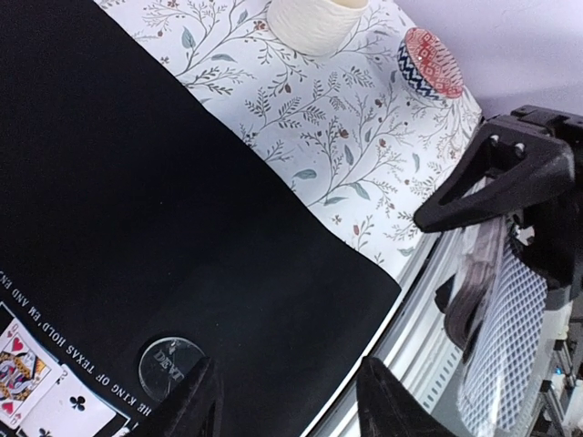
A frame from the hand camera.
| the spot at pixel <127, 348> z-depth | 8.3 in |
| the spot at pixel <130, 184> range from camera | 9.3 in |
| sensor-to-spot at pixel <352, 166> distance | 13.1 in |
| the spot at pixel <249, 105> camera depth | 11.7 in |
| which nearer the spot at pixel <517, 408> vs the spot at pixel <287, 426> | the spot at pixel <517, 408> |
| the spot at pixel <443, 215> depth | 5.0 in |
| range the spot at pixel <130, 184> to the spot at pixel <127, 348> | 5.3 in |
